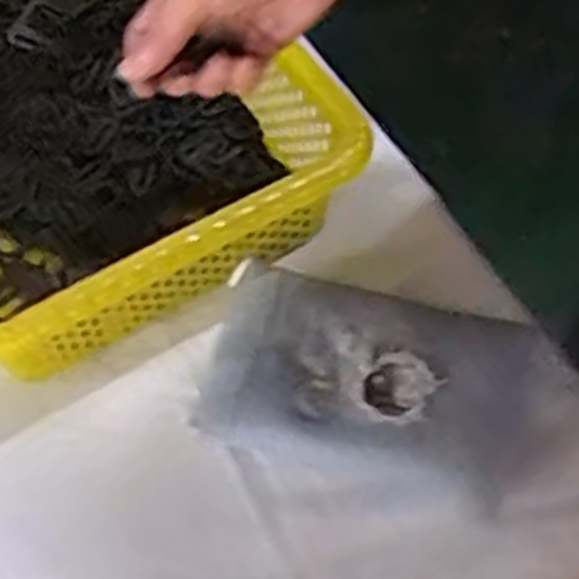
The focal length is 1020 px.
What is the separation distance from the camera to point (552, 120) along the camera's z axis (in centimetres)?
62.1

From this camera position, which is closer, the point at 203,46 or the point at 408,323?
the point at 203,46

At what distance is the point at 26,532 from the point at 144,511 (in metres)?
0.062

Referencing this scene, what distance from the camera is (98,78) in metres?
0.664

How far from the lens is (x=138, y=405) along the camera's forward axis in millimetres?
568

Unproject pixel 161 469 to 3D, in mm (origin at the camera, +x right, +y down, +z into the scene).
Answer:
(-68, 95, 544)

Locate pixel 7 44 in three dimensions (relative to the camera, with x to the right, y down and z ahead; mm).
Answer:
(-194, -169, 689)

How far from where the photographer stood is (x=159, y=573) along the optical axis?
1.696ft

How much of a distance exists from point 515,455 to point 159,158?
27.9 cm

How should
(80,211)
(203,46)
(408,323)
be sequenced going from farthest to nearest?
(80,211), (408,323), (203,46)

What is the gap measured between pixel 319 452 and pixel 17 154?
27.8 cm

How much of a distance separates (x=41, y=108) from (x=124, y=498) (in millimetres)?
265

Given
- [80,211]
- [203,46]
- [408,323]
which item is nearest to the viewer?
[203,46]

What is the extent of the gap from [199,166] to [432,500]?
253 mm

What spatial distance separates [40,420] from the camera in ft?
1.860

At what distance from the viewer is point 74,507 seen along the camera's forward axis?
21.24 inches

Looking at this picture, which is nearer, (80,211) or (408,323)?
(408,323)

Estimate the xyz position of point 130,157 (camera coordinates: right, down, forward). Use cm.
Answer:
(-10.0, -8.3, 63.8)

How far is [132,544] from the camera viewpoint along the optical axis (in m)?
0.526

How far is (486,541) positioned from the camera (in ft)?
1.660

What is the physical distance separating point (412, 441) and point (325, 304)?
0.091 m

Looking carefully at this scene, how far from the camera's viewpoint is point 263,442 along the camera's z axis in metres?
0.523

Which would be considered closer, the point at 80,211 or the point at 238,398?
the point at 238,398
